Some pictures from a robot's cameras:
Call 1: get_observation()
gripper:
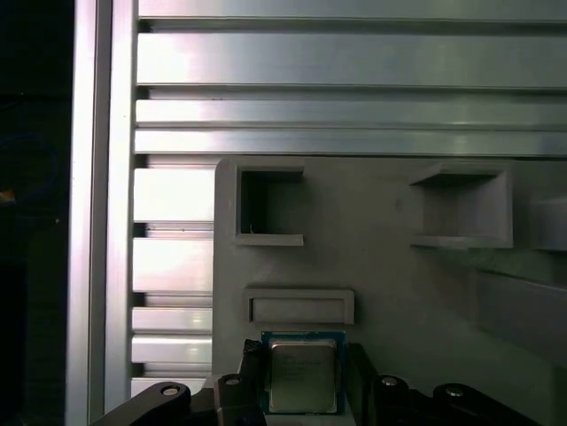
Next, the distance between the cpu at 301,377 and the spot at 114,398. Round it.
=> ~0.12 m
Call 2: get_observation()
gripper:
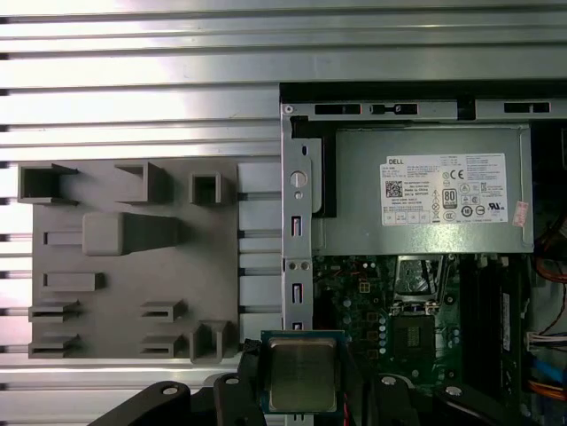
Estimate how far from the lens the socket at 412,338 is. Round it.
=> ~0.35 m
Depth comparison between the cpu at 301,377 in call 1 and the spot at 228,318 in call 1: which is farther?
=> the spot at 228,318 in call 1
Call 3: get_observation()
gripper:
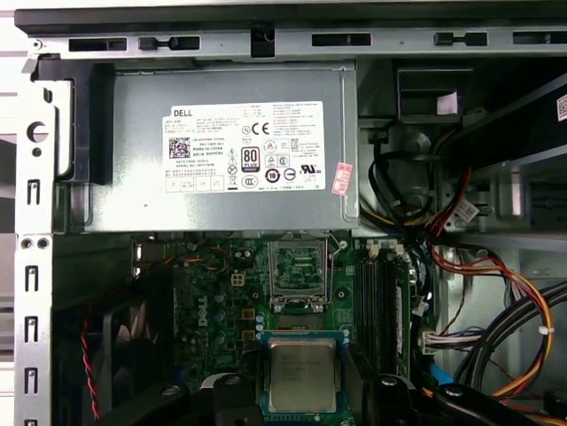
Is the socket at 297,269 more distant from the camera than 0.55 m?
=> no
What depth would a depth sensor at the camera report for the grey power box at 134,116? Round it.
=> ~0.17 m
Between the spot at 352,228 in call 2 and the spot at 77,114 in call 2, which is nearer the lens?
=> the spot at 352,228 in call 2
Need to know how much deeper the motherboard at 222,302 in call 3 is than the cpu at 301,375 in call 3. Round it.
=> ~0.15 m
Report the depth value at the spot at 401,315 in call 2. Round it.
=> ~0.35 m
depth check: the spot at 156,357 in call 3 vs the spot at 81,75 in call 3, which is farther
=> the spot at 156,357 in call 3
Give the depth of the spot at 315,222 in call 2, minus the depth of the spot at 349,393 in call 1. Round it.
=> 0.08 m
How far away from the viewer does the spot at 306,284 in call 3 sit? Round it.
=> ~0.30 m
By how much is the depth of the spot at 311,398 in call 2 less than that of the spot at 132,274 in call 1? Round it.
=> 0.05 m
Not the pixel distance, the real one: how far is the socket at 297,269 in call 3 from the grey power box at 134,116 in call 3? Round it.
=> ~0.19 m
